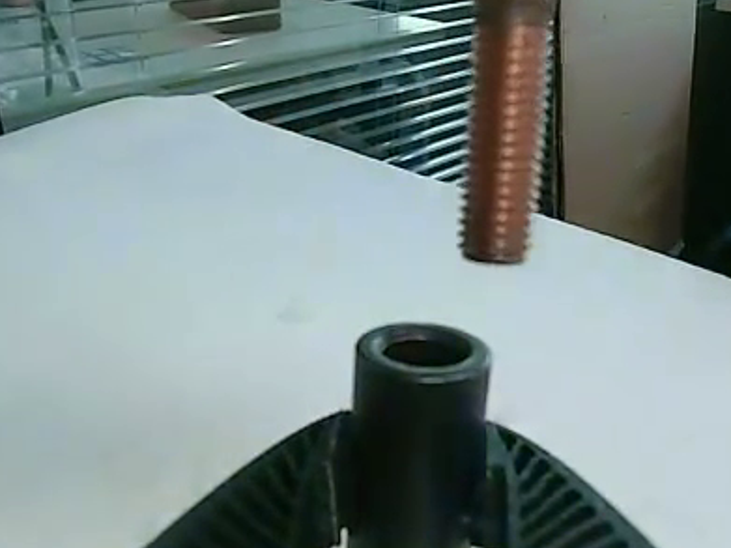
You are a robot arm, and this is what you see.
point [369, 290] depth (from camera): 48.7cm
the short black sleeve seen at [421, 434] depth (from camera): 12.5cm
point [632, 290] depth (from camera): 48.6cm
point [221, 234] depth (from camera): 56.2cm
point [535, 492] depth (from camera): 11.2cm
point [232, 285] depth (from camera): 49.9cm
